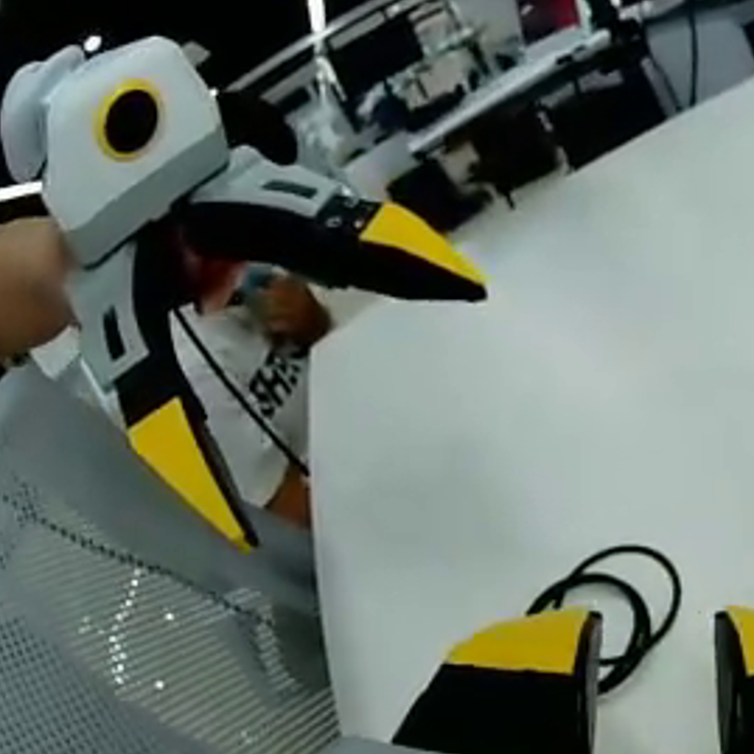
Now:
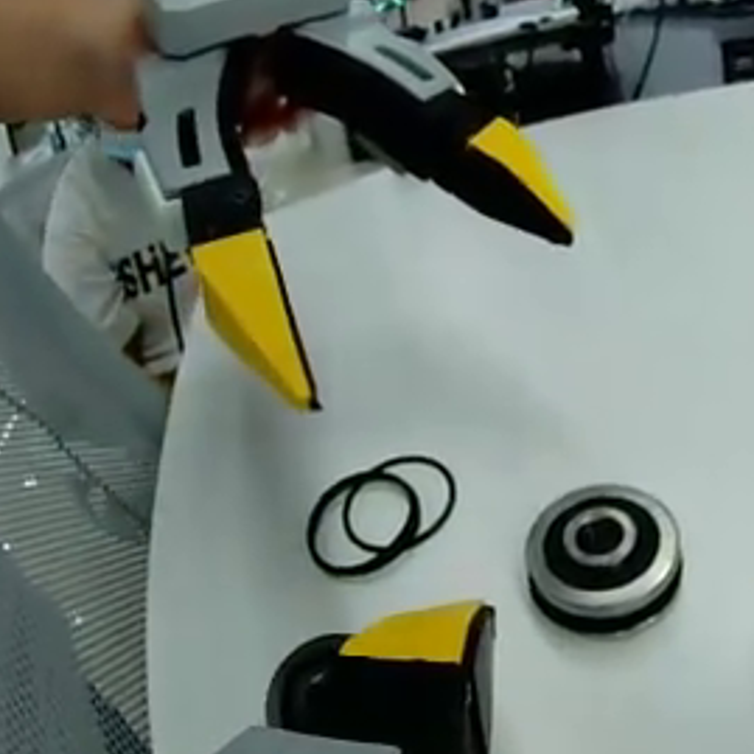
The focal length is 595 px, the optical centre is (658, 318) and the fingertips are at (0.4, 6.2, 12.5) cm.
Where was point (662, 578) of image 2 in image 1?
out of view
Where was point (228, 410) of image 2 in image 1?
[381, 535]
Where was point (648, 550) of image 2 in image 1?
out of view
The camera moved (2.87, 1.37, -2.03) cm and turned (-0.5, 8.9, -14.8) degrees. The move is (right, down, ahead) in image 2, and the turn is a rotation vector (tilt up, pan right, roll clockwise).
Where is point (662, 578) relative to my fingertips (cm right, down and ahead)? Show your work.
Same point in image 1: out of view, so can't triangulate
Depth ≈ 13.9 cm
Right of the camera ≈ 0.1 cm
Down from the camera ≈ 6.5 cm
From the fingertips = (right, down, depth) - fingertips = (0.1, 6.5, 13.9) - (0.4, 6.2, 12.5) = (-0.3, 0.3, 1.4) cm
If I closed now, would that point be between the fingertips? maybe
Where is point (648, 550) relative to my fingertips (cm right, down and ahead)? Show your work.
Same point in image 1: out of view, so can't triangulate
Depth ≈ 14.5 cm
Right of the camera ≈ -0.3 cm
Down from the camera ≈ 6.0 cm
From the fingertips = (right, down, depth) - fingertips = (-0.3, 6.0, 14.5) - (0.4, 6.2, 12.5) = (-0.7, -0.2, 2.0) cm
If I closed now, would that point be between the fingertips? no
